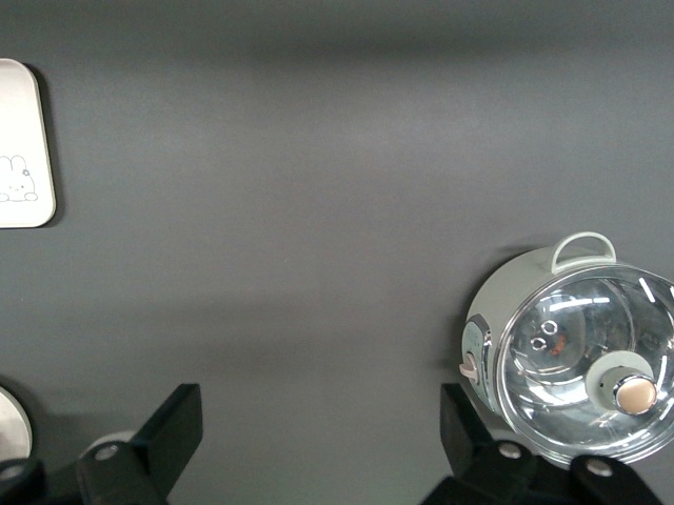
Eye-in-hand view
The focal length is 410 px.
distance camera point <338, 361>
In mm, please. roughly 601 mm
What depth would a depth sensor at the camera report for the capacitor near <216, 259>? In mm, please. no capacitor visible
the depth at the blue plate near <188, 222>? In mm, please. no blue plate in view
